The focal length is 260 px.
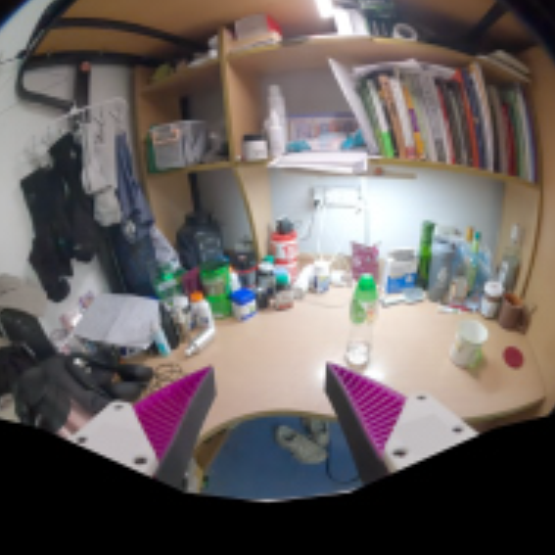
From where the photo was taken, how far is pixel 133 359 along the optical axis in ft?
2.077

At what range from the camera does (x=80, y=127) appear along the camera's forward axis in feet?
1.459

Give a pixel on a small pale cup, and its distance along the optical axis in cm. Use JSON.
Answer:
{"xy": [471, 350], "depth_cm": 46.3}

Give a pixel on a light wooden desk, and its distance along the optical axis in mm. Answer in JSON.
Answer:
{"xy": [277, 353], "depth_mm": 652}

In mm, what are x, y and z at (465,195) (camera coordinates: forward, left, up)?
(812, -792, 333)

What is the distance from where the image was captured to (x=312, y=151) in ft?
2.179

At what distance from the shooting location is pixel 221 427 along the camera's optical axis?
46.1 centimetres

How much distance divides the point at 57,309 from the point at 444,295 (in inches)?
49.90

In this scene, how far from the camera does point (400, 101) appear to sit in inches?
19.08

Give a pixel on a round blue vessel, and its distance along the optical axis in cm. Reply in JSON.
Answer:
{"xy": [245, 306], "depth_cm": 77.2}

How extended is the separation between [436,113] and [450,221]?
54.7cm

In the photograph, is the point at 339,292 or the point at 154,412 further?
the point at 339,292

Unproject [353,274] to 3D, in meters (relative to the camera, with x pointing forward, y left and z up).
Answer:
(0.939, -0.288, 0.010)

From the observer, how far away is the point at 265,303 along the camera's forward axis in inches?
33.56

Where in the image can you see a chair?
[27, 368]

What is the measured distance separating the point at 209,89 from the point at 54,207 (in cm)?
79.8

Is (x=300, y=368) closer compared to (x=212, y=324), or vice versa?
(x=300, y=368)

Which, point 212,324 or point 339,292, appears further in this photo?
point 339,292

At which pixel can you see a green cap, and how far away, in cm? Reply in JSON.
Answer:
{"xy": [365, 283], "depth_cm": 50.2}

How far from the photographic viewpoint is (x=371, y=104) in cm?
54.3

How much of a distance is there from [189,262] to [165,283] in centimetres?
19.1

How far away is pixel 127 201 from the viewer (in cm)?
63.7
